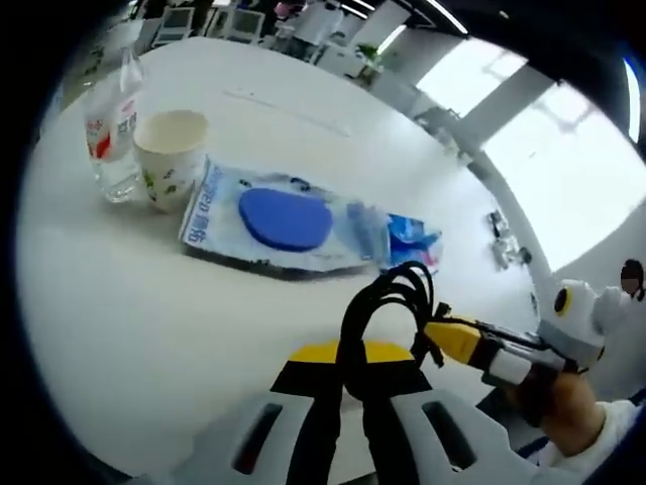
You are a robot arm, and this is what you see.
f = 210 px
Prompt: What is the true 3D distance from the surface at (378, 141) to the surface at (208, 316)? A rough figure will do. Use a full sentence.
Response: The vector from the surface at (378, 141) to the surface at (208, 316) has a length of 52 cm.

Prompt: What distance separates the surface at (208, 316) from the camera? A rough figure will do. Use a full sentence.
Response: In camera coordinates, the surface at (208, 316) has a depth of 14 cm.

Prompt: Estimate, in the real 3D scene, the distance from the surface at (437, 112) to the surface at (487, 106). A rough figure will do. Use a full sentence.
Response: The segment joining the surface at (437, 112) and the surface at (487, 106) has a length of 86 cm.

Prompt: Compute the depth of the surface at (313, 115) in camera coordinates. A rough figure will do. Use a full sentence.
Response: The distance between the lens and the surface at (313, 115) is 40 cm.

Prompt: Find the distance between the surface at (437, 112) and the camera. A rough figure will do. Use a full sentence.
Response: From the lens, the surface at (437, 112) is about 195 cm away.

Prompt: Estimate how far from the lens the surface at (341, 71) is. A rough figure will do. Answer in a sentence.
Response: The distance from the camera to the surface at (341, 71) comes out to 215 cm.

